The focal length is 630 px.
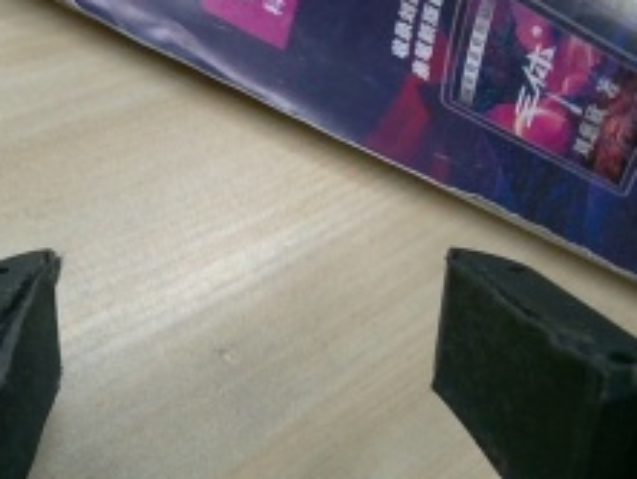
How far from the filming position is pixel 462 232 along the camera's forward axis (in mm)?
168

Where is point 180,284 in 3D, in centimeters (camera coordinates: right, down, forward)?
(-2.9, 0.9, 12.8)

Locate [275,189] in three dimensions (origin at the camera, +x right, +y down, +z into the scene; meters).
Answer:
(-0.011, -0.012, 0.151)

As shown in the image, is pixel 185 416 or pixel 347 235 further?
pixel 347 235

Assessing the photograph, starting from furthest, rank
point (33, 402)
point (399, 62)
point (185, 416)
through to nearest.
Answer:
point (399, 62), point (185, 416), point (33, 402)

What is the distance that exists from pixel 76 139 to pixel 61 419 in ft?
0.207

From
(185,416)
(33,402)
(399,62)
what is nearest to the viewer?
(33,402)

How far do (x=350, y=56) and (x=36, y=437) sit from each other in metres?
0.125

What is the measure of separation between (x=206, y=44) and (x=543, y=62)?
93 millimetres

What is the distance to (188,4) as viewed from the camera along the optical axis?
0.157 metres

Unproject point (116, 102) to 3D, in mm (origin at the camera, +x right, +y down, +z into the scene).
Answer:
(-48, -33, 144)

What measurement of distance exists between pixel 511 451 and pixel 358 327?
6.6 centimetres

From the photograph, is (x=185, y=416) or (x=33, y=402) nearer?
(x=33, y=402)

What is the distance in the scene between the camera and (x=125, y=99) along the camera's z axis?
146 mm

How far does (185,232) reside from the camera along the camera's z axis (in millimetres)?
135

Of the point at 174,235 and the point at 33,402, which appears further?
the point at 174,235

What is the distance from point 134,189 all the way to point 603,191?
0.127m

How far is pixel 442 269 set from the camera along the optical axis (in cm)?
16.0

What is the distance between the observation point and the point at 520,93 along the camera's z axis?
0.183 m

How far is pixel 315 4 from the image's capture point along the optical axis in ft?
0.548

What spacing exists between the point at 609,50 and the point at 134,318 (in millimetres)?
150

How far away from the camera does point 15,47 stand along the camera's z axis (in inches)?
5.50

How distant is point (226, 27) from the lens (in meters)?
0.159
